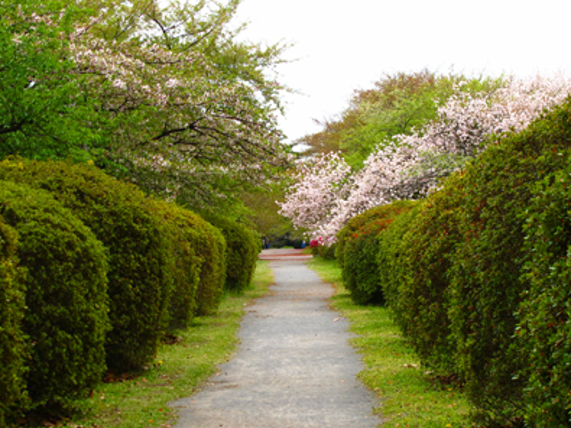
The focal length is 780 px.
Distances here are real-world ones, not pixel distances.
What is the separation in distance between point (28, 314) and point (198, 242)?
351 inches

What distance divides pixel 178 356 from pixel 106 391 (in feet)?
9.15

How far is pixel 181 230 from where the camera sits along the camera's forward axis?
45.0ft

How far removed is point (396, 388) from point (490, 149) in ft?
11.9

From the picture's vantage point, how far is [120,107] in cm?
1800

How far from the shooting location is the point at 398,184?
28380mm

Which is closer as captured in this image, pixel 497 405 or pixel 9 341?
pixel 9 341

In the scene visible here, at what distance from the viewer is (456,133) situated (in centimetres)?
2781

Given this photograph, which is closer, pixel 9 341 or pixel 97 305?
pixel 9 341

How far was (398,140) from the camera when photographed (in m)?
32.0

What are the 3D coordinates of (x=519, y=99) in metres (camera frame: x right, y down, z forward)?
(9.07, -4.45, 30.02)

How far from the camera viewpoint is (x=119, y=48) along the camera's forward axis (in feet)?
64.7

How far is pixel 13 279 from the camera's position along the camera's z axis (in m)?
5.32

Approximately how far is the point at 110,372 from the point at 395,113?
29351 millimetres

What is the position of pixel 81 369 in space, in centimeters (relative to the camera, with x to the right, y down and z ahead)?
(-191, 145, 729)

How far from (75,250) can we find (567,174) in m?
4.94

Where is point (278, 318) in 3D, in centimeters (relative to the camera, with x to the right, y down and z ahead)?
(-16, 236, 1742)

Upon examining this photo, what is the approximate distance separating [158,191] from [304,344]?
6.92m

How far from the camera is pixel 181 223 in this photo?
15012mm

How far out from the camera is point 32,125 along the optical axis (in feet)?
43.5

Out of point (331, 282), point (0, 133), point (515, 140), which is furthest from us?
point (331, 282)

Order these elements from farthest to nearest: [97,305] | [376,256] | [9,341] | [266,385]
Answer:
[376,256]
[266,385]
[97,305]
[9,341]

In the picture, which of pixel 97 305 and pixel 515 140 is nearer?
pixel 515 140
